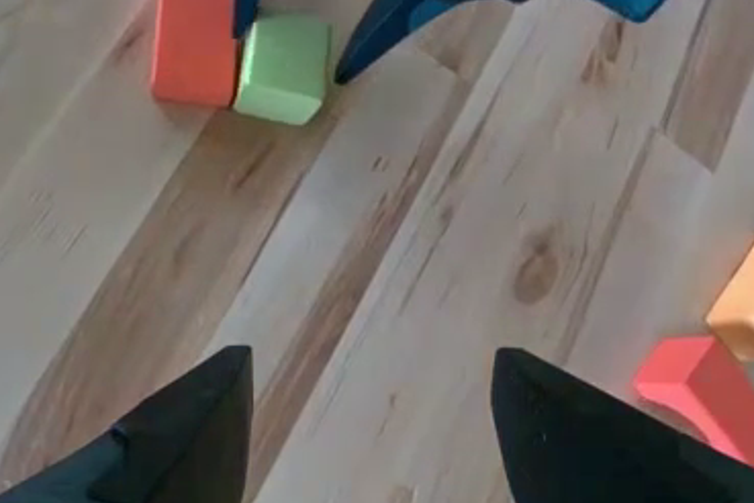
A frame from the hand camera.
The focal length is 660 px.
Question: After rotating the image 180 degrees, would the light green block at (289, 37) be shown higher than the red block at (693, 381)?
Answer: no

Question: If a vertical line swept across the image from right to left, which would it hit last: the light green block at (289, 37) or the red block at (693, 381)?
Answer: the light green block

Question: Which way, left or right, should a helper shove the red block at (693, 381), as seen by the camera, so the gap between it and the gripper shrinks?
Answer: left

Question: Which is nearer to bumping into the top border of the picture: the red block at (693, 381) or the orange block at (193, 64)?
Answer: the orange block

